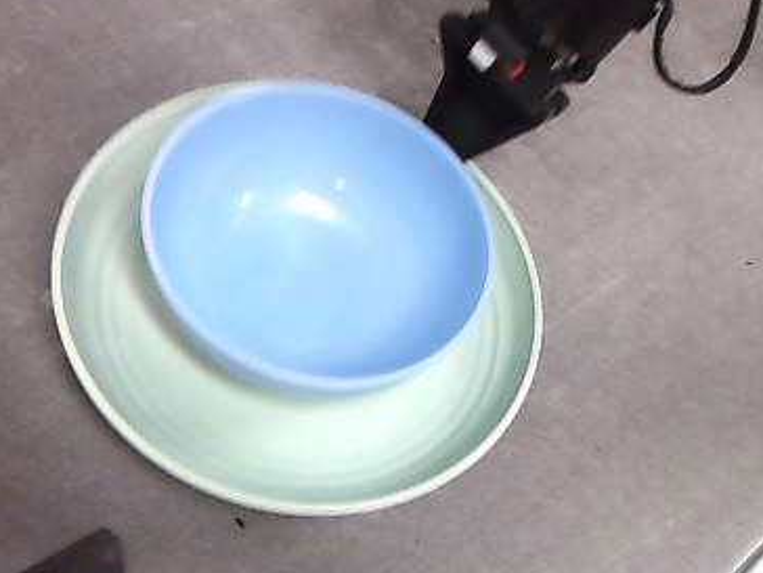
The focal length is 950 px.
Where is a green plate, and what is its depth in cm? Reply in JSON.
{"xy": [279, 452], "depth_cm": 39.7}
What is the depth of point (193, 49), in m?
0.53
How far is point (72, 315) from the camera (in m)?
0.39
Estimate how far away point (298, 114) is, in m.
0.42
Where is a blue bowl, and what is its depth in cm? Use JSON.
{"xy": [317, 227], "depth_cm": 44.3}
